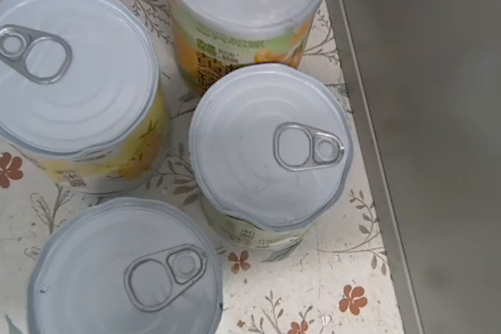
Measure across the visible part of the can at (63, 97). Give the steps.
True size ≈ 7.3 cm
Endpoints: (18, 149), (136, 18)
Size in pixels = √((136 − 18)² + (149 − 18)²) = 176 px
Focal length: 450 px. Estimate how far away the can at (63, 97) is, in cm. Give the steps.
Depth = focal length × true size ÷ size in pixels = 450 × 7.3 ÷ 176 = 18.7 cm
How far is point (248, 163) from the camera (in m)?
0.20
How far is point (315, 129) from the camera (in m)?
0.21
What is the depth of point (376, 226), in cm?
27.3
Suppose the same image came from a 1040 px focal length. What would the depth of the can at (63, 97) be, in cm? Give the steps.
Depth = focal length × true size ÷ size in pixels = 1040 × 7.3 ÷ 176 = 43.1 cm
